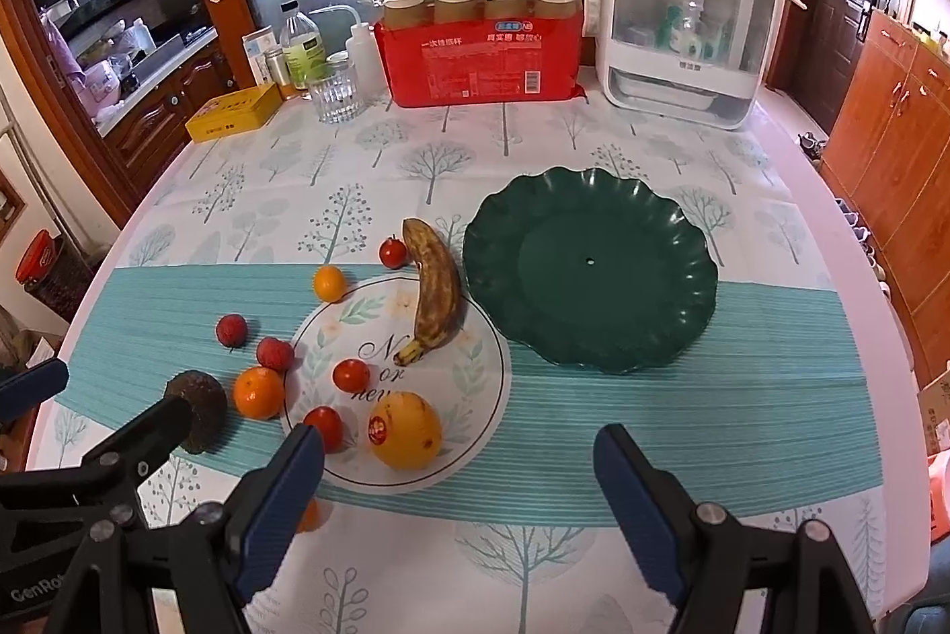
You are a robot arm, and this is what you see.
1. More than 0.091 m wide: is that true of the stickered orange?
No.
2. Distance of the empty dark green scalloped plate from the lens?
0.365 m.
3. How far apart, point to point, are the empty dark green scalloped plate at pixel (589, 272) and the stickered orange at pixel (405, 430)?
0.220 m.
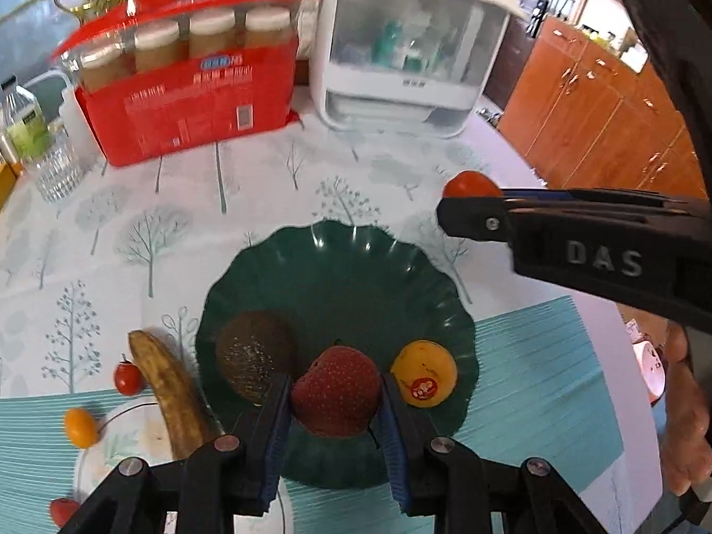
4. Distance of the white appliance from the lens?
0.330 m.
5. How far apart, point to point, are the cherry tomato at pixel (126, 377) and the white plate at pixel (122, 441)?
0.059 m.
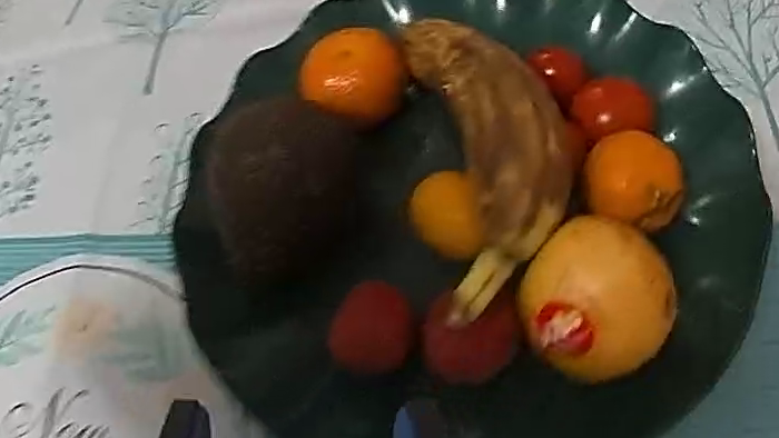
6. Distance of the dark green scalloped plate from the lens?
0.234 m.
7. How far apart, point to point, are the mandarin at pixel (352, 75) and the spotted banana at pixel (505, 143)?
0.090 m.
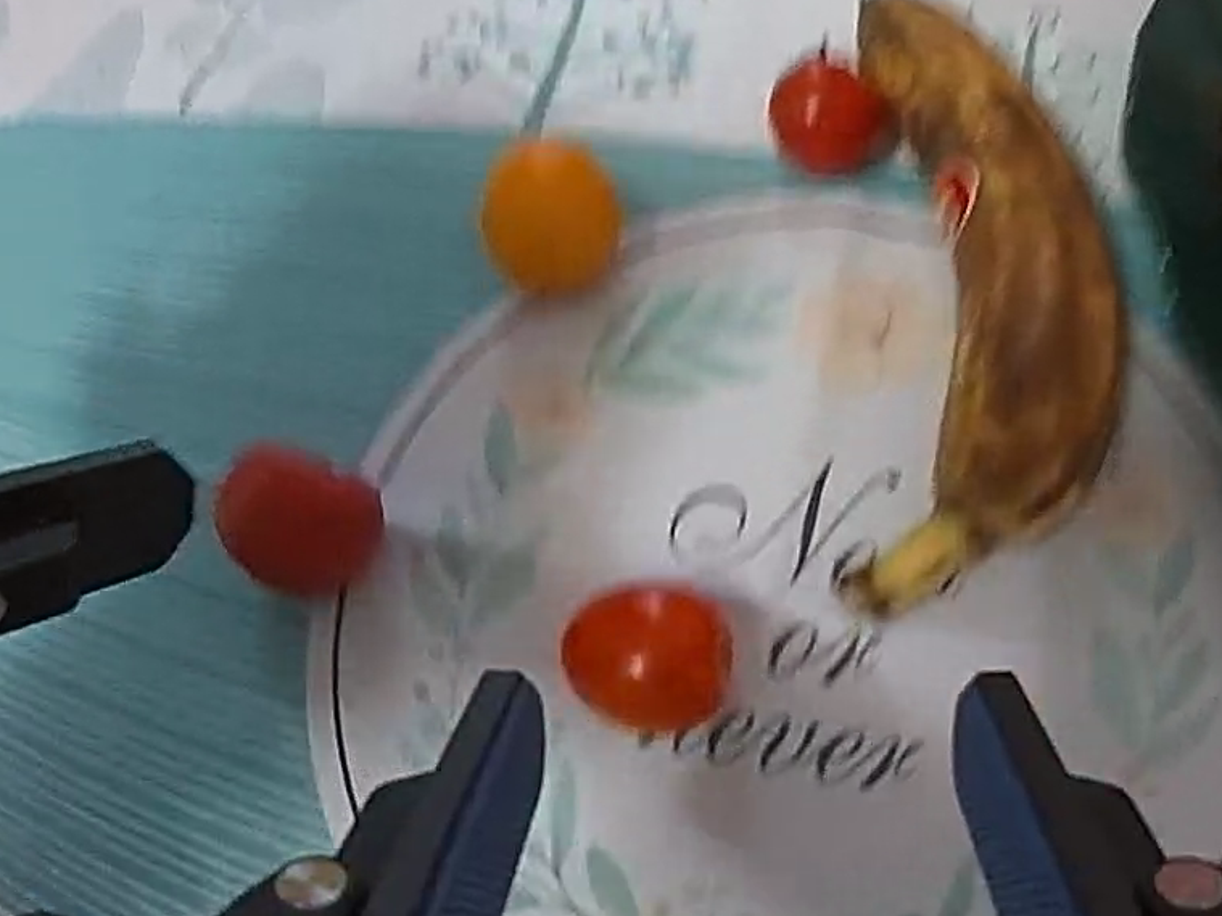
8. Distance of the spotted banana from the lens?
0.180 m.
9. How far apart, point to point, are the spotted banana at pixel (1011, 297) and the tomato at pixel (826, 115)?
0.067 m.
